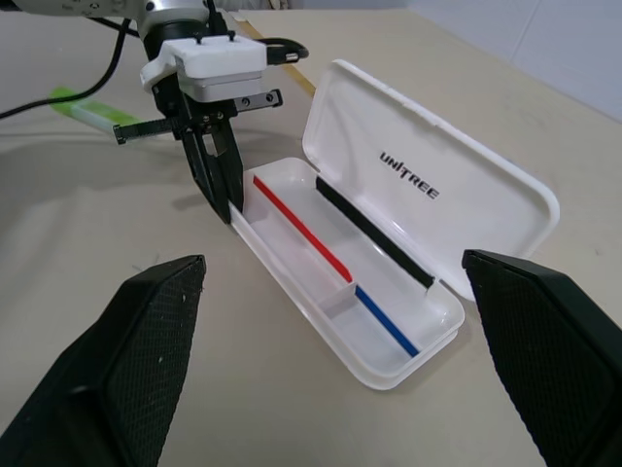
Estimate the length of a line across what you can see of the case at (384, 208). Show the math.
True size ≈ 15.7 cm
Edge pixels: (297, 305), (457, 129)
Size in the image = √((457 - 297)² + (305 - 129)²) = 238 px
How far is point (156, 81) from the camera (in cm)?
25.2
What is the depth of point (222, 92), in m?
0.226
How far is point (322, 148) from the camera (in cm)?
35.2
